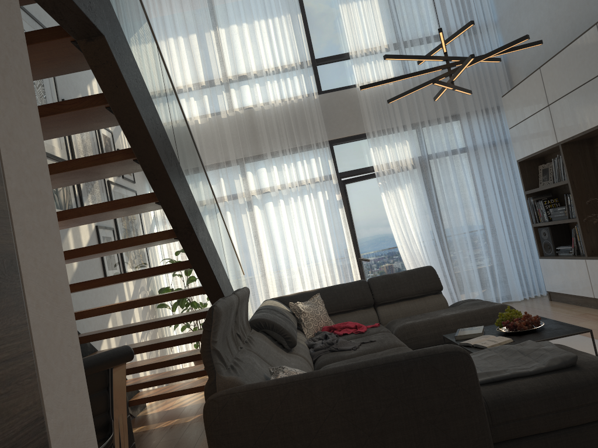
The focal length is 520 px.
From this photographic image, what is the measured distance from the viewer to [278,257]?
21.4 ft

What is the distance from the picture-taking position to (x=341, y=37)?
6.90m

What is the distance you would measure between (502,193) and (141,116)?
5405mm

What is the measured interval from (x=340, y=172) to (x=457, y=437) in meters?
5.00

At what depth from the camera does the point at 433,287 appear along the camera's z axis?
187 inches

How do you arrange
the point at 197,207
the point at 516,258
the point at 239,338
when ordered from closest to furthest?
the point at 239,338
the point at 197,207
the point at 516,258

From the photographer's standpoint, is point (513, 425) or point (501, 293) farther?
point (501, 293)

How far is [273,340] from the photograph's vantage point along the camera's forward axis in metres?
3.39

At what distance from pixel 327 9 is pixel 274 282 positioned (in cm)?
371

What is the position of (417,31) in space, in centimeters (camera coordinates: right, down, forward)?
(152, -248, 667)

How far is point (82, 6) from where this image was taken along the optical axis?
1644mm

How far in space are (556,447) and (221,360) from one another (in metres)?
1.39

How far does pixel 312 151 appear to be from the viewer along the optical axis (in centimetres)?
662

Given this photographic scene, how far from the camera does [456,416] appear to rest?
195 cm

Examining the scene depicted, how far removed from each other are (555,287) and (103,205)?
5123 mm

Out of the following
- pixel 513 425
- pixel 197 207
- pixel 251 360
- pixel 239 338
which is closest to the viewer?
pixel 513 425

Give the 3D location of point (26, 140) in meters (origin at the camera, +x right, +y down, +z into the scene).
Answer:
(-0.40, -0.12, 0.76)

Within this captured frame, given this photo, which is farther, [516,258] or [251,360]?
[516,258]

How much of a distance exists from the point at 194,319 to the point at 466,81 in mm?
4793

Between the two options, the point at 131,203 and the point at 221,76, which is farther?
the point at 221,76

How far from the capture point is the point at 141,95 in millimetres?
2168

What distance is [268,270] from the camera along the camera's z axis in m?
6.50

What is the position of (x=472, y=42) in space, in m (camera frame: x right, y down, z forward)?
(2.21, -2.32, 6.60)
